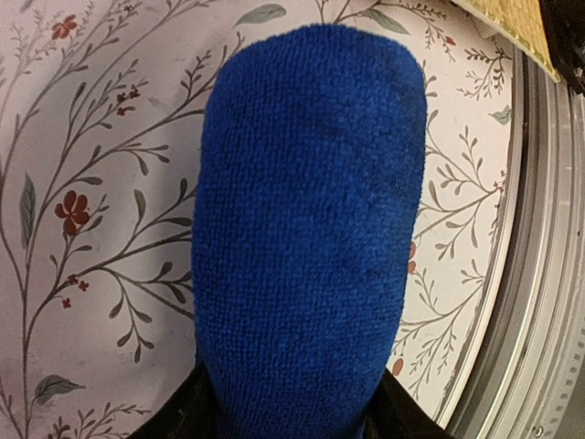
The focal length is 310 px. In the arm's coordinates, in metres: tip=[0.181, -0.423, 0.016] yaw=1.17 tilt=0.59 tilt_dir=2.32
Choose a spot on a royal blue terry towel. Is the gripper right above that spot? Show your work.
Royal blue terry towel: at (313, 144)
Spot straight below the gripper: (290, 372)
Offset right in the picture ≈ -0.007 m, ignoring height (the point only appears right of the landing spot because of the viewpoint)
Offset up in the picture ≈ 0.061 m
Picture right, in the arm's axes = (cos(yaw), sin(yaw)) = (cos(1.17), sin(1.17)) = (0.390, 0.921)
Picture up, in the arm's axes = (-sin(yaw), cos(yaw)) = (-0.921, 0.390)
Move = offset right × picture right + offset up × picture up = -0.007 × (0.390, 0.921) + 0.061 × (-0.921, 0.390) = (-0.059, 0.017) m
Goal = tip + move = (0.181, -0.423) + (-0.059, 0.017) = (0.122, -0.406) m
Distance to move = √((-0.059)² + 0.017²) = 0.061 m
Lined up (within 0.02 m)? 0.061 ≥ 0.02, so no
